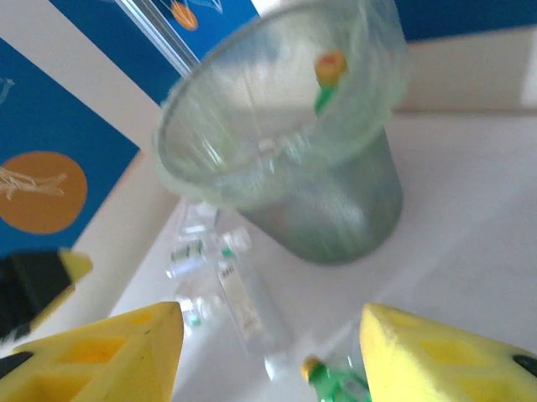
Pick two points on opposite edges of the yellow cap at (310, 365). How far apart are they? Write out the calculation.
Actual span ~ 2.8 cm
Edges: (303, 375), (316, 357)
Span in the image = sqrt((316 - 303)**2 + (375 - 357)**2) = 22 px
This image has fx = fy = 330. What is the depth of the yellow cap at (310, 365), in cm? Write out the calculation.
Distance = focal length * actual span / span in the image = 330 * 2.8 / 22 = 42.0 cm
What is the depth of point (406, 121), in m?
0.579
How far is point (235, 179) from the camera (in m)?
0.291
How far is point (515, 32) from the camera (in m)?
0.409
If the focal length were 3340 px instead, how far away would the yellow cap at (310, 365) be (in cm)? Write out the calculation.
Distance = focal length * actual span / span in the image = 3340 * 2.8 / 22 = 425.1 cm
